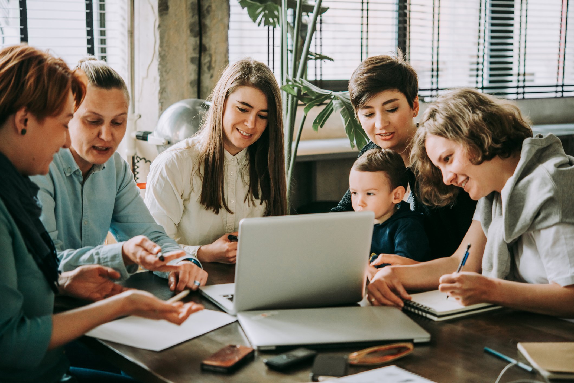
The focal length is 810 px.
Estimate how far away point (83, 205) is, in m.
2.129
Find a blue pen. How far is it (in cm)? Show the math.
Position in the image: (462, 261)
Endpoints: (446, 298), (469, 243)
Size in the image = √((469 - 446)² + (298 - 243)²) = 60 px
Real size ≈ 13.4 cm
Depth = focal length · real size / size in the image = 810 · 13.4 / 60 = 180.9 cm
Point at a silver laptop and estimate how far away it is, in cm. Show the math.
Position in the image: (330, 327)
Endpoints: (242, 327), (430, 334)
Size in the image = √((430 - 242)² + (334 - 327)²) = 188 px
Real size ≈ 38.3 cm
Depth = focal length · real size / size in the image = 810 · 38.3 / 188 = 165.0 cm
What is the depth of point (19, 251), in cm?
154.1
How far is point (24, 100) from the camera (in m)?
1.528
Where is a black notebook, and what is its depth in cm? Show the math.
Position in the image: (442, 306)
Endpoints: (404, 302), (501, 307)
Size in the image = √((501 - 404)² + (307 - 302)²) = 97 px
Real size ≈ 21.3 cm
Depth = focal length · real size / size in the image = 810 · 21.3 / 97 = 177.9 cm
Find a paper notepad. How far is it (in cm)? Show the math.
Position in the image: (160, 330)
Endpoints: (87, 334), (236, 320)
Size in the image = √((236 - 87)² + (334 - 320)²) = 150 px
Real size ≈ 30.7 cm
Depth = focal length · real size / size in the image = 810 · 30.7 / 150 = 165.8 cm
